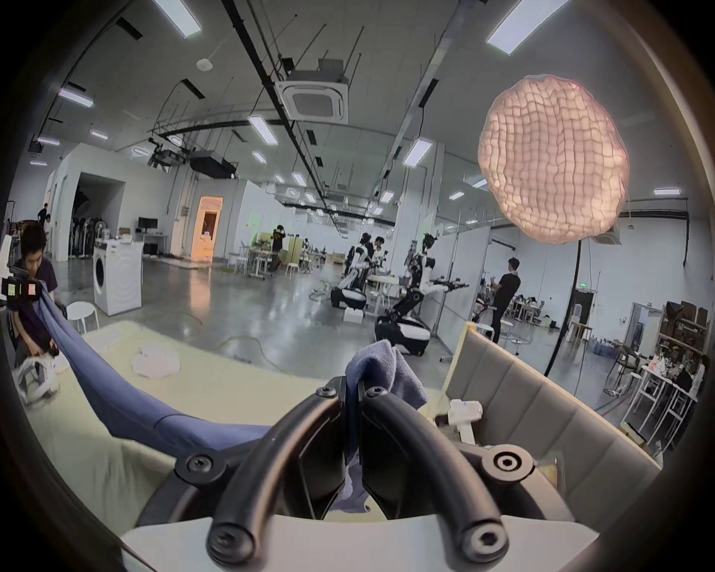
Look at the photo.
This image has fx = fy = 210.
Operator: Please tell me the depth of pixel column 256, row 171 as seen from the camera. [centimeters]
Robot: Around 631.2 cm.
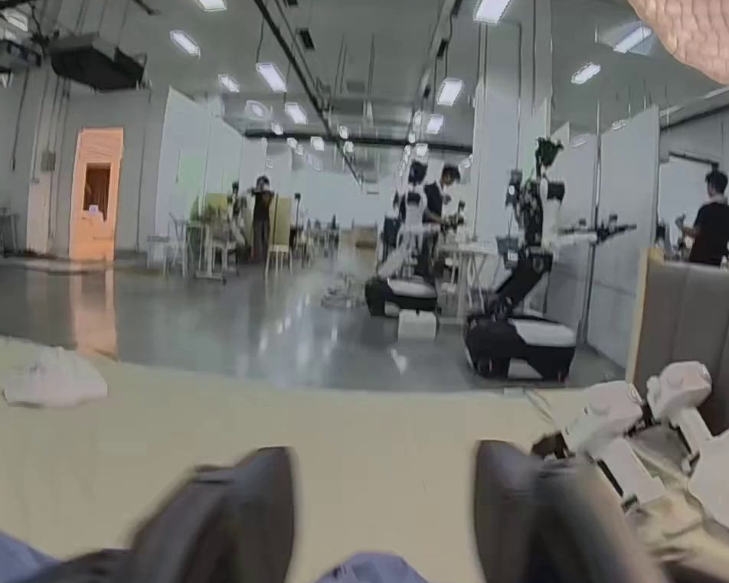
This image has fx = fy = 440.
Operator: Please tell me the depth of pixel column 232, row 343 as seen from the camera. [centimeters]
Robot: Around 303.3 cm.
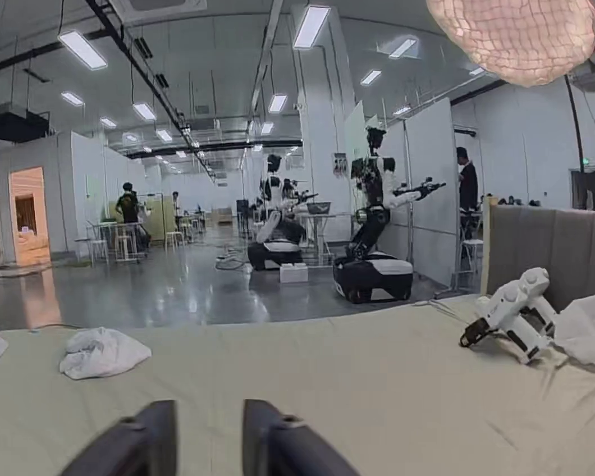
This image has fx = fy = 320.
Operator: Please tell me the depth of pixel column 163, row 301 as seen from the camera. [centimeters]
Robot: Around 295.1 cm.
